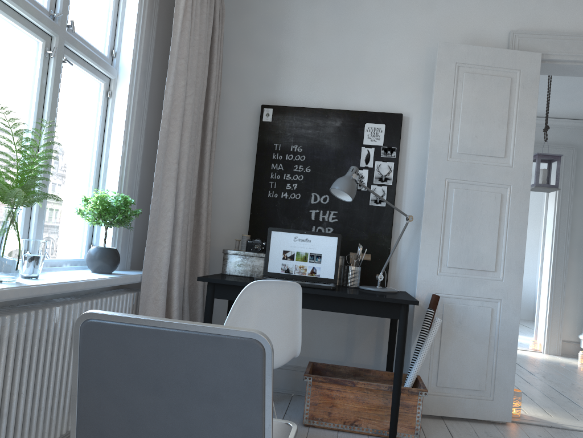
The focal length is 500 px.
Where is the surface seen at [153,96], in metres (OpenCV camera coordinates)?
(-0.81, -0.77, 2.98)

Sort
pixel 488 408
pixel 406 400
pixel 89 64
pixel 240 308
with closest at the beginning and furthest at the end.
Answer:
pixel 240 308 → pixel 89 64 → pixel 406 400 → pixel 488 408

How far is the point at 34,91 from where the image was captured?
209 centimetres

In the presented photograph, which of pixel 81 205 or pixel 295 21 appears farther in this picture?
pixel 295 21

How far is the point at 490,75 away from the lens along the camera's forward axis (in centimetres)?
319

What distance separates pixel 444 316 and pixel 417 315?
0.17 metres

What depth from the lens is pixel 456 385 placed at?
3.12 m

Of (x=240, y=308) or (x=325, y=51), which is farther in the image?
(x=325, y=51)

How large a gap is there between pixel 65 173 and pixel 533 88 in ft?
9.17

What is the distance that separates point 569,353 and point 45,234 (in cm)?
595

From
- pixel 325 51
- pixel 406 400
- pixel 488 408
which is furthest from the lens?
pixel 325 51

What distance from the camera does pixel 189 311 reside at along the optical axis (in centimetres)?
316

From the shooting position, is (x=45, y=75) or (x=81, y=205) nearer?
(x=45, y=75)

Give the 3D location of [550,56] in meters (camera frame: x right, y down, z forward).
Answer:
(1.67, -1.10, 3.24)

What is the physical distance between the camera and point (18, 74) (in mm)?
1997

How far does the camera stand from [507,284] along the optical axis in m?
3.15

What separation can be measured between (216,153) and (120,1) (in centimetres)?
115

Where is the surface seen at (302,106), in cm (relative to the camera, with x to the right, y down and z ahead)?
(8, -83, 346)

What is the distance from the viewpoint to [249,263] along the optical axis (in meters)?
3.07

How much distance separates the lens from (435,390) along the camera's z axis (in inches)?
123

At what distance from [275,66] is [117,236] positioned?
5.38 feet

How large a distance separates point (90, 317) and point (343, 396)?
1.97 meters

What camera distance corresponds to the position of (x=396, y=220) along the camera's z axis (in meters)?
3.34
